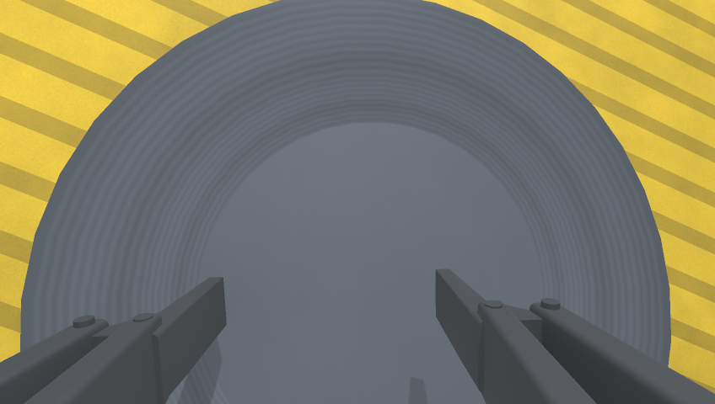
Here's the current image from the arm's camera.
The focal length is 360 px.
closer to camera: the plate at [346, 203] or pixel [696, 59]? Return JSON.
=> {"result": "plate at [346, 203]"}
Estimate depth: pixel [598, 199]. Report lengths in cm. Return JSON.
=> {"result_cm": 17}
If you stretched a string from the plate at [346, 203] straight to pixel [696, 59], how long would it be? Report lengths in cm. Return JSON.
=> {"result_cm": 22}
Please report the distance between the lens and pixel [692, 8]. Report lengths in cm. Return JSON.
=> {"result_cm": 21}
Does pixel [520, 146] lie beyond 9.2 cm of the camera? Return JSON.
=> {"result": true}
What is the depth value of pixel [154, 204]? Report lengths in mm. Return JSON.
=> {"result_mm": 142}
